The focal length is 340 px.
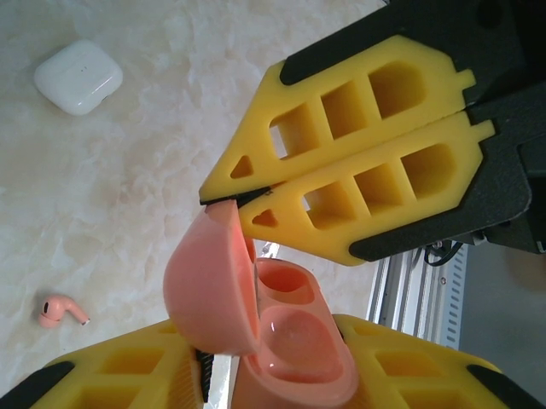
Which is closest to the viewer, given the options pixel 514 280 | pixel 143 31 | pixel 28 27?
pixel 28 27

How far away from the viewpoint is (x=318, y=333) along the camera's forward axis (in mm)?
70

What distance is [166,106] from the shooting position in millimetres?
304

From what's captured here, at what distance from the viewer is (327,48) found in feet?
0.24

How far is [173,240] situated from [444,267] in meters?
0.37

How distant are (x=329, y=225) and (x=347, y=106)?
0.093ft

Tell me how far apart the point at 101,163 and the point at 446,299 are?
44.4 cm

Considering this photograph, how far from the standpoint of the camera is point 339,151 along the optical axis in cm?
7.6

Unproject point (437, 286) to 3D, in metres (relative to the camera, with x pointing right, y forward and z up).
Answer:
(0.225, 0.442, -0.105)

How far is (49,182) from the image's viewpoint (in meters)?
0.25

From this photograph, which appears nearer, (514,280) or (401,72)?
(401,72)

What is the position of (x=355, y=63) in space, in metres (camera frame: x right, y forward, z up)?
(0.019, 0.071, 0.031)

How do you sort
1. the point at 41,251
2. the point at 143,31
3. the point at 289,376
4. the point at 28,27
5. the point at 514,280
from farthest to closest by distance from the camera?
1. the point at 514,280
2. the point at 143,31
3. the point at 28,27
4. the point at 41,251
5. the point at 289,376

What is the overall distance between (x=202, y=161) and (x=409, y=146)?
0.26 metres

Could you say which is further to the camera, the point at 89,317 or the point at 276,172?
the point at 89,317

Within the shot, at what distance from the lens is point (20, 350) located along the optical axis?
222 mm

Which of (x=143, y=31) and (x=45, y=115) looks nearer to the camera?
(x=45, y=115)

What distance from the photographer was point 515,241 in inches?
4.10

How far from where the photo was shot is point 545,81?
0.07 m

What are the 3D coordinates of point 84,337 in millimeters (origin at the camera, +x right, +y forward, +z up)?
(-132, 241, -95)

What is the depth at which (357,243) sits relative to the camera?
0.260 ft

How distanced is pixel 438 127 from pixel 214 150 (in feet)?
0.88
